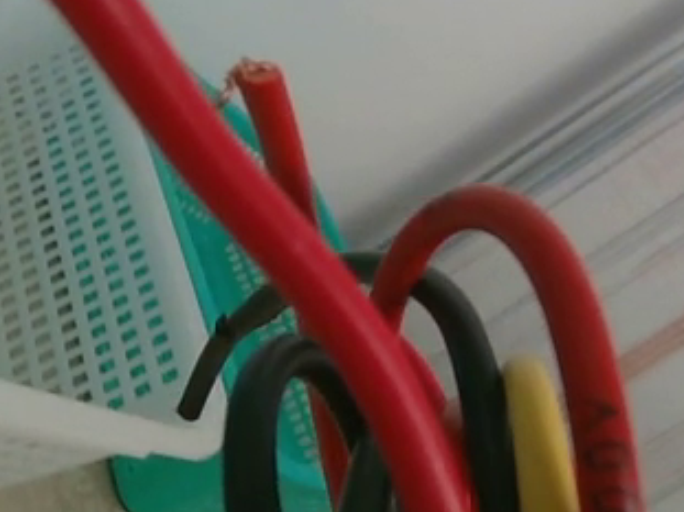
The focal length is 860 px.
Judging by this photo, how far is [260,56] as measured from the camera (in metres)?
0.76

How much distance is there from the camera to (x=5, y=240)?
1.566ft

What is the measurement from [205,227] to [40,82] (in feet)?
0.83

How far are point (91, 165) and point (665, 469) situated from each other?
572mm

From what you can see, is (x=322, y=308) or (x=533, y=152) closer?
(x=322, y=308)

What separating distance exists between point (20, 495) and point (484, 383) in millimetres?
391

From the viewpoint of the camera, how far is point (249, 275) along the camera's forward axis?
0.75m

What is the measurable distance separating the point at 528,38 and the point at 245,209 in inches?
34.26

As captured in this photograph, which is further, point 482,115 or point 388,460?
point 482,115

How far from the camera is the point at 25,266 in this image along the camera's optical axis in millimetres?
465

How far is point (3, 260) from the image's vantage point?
1.543 feet

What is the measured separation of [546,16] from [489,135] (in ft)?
0.53

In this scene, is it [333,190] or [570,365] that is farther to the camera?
[333,190]

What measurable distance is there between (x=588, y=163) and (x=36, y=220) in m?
0.61

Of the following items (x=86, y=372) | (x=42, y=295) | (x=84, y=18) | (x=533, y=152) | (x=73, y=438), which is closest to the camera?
(x=84, y=18)

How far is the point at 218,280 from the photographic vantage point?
28.73 inches

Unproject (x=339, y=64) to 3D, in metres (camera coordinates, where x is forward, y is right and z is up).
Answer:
(0.803, 0.000, 0.179)

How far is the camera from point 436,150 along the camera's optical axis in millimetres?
978

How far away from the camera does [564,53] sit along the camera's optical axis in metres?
0.92

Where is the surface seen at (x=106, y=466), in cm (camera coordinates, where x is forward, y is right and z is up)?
(48.2, -12.5, -11.4)

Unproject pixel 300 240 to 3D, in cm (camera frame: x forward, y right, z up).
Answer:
(6.4, -0.3, 0.1)

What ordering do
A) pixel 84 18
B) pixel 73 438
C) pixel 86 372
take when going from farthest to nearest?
pixel 86 372
pixel 73 438
pixel 84 18

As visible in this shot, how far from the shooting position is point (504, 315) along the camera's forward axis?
896 millimetres
